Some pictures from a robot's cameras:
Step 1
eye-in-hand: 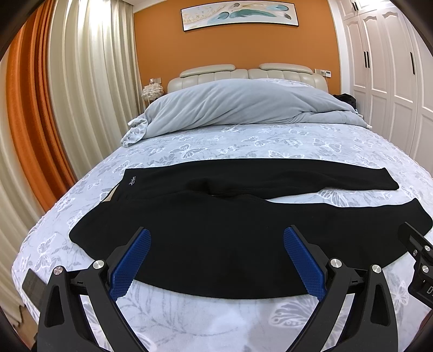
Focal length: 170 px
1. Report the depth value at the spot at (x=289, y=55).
Around 1.472m.
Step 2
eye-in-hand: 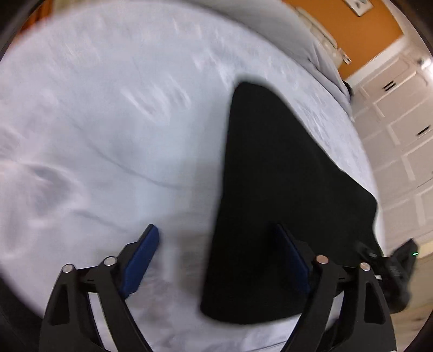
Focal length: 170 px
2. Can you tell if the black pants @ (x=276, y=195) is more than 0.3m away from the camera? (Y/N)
N
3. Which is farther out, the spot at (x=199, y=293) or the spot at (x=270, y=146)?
The spot at (x=270, y=146) is farther.
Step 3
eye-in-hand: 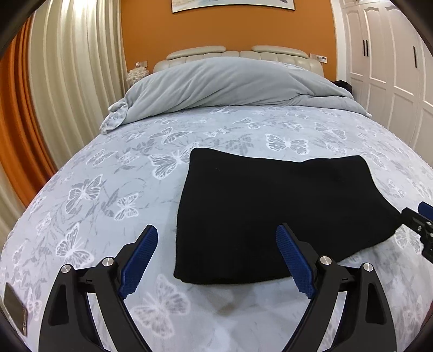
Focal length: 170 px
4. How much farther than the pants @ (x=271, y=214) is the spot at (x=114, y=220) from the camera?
The gap is 0.053m.
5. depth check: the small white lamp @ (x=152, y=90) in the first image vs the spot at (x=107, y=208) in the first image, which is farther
The small white lamp @ (x=152, y=90) in the first image is the farther one.
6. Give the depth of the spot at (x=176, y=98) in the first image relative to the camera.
Close to 0.879m.
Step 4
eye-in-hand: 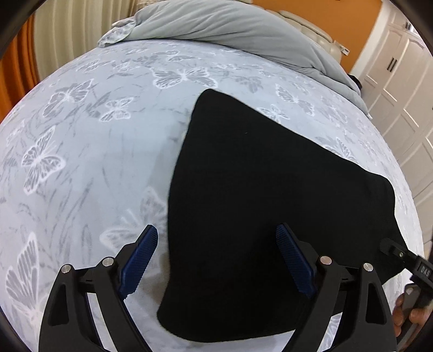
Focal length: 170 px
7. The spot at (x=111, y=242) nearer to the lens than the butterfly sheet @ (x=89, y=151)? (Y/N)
Y
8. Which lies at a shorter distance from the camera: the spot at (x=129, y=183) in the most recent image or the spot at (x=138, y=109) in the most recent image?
The spot at (x=129, y=183) in the most recent image is nearer the lens.
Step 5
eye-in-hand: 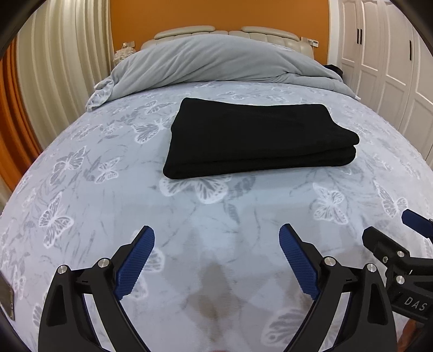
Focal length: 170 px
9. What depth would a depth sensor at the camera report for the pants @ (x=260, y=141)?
It's about 0.231m away.
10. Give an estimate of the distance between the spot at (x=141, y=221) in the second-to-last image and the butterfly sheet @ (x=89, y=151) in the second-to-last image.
Roughly 0.117m in a straight line.
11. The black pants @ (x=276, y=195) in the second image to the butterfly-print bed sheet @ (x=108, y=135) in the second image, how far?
~0.164m
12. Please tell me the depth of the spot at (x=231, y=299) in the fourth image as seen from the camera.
It's roughly 0.107m from the lens.
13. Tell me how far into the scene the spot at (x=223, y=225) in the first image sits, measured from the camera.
The camera is 0.298m from the spot at (x=223, y=225) in the first image.
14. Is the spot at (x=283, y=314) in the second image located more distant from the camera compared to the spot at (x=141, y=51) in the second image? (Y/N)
N
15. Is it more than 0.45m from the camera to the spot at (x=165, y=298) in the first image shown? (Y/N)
N
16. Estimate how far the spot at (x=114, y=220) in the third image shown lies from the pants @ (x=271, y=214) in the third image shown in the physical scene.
Around 0.258m.
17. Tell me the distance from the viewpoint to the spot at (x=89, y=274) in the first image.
It's 0.056m away.
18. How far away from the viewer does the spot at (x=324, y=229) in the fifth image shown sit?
Maybe 0.171m.
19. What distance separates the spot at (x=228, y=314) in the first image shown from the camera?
Approximately 0.172m.
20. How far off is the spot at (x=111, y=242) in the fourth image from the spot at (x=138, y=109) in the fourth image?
Roughly 0.192m in a straight line.
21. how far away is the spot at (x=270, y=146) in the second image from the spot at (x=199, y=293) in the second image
Straight line: 0.156m.
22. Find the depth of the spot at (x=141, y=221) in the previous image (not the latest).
The spot at (x=141, y=221) in the previous image (not the latest) sits about 0.137m away.
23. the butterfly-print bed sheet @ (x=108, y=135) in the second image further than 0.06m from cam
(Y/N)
Y
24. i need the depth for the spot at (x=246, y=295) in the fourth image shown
About 0.110m from the camera.
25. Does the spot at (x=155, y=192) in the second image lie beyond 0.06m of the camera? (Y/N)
Y
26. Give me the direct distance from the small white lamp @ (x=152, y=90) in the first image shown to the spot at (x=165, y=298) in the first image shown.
Around 2.227m.
